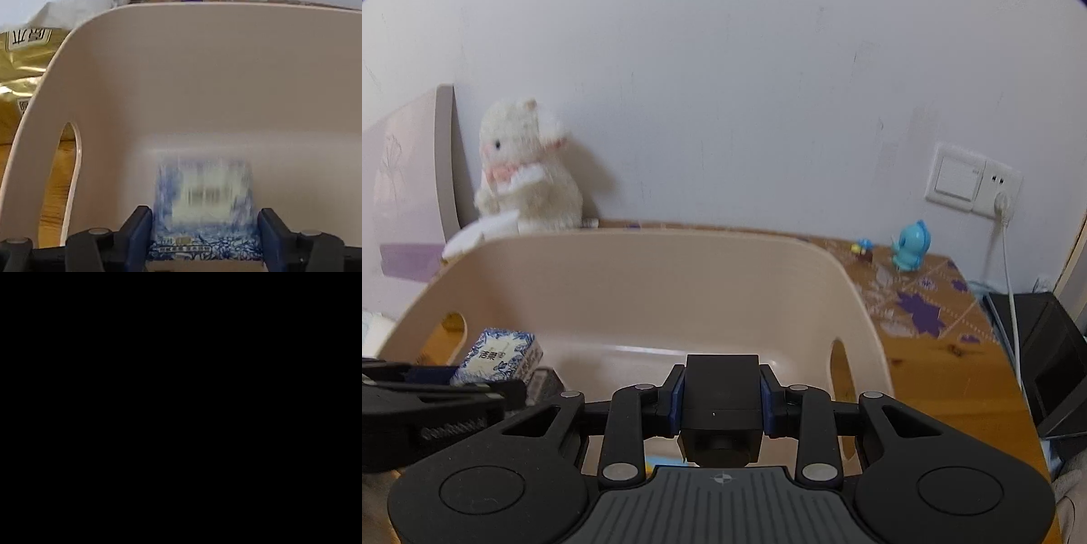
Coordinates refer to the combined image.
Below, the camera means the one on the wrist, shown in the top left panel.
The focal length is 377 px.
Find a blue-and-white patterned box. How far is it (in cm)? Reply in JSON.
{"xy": [205, 205], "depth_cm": 14.8}
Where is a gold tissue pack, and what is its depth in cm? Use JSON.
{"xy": [4, 79], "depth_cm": 25.0}
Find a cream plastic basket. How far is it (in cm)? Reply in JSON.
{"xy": [255, 49], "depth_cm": 23.6}
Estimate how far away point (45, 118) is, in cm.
16.1
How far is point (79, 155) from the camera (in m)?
0.207
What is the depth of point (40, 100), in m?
0.157
